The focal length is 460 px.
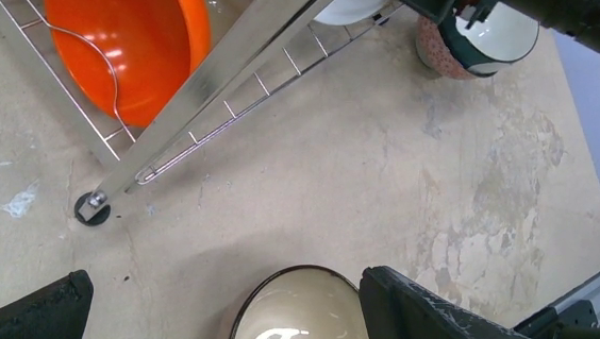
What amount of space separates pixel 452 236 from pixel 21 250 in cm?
42.5

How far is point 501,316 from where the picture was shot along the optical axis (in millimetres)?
536

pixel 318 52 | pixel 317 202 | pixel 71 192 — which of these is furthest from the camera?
pixel 318 52

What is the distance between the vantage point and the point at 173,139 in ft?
0.551

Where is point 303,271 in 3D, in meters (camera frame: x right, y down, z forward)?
(0.002, 0.073, 0.322)

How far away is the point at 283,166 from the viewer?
41.1cm

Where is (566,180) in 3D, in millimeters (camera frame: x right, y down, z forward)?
(379, 17, 687)

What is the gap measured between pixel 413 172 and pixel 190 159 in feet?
0.836

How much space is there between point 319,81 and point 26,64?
0.854 ft

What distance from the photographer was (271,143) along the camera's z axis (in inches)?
16.13

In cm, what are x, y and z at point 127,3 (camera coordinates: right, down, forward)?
(-10.6, -10.1, 27.6)

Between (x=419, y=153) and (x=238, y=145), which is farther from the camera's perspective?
(x=419, y=153)

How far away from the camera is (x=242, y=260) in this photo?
366 millimetres

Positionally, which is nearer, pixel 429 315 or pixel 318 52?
pixel 429 315

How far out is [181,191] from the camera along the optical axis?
350 mm

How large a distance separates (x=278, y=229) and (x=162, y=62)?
0.576 ft

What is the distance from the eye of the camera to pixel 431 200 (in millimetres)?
513

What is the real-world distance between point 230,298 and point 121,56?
0.195m

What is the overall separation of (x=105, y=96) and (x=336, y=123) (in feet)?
0.773

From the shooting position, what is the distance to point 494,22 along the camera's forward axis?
0.509 m

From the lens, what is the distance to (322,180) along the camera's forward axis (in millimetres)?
434

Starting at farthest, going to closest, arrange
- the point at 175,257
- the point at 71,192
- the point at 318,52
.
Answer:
the point at 318,52, the point at 175,257, the point at 71,192
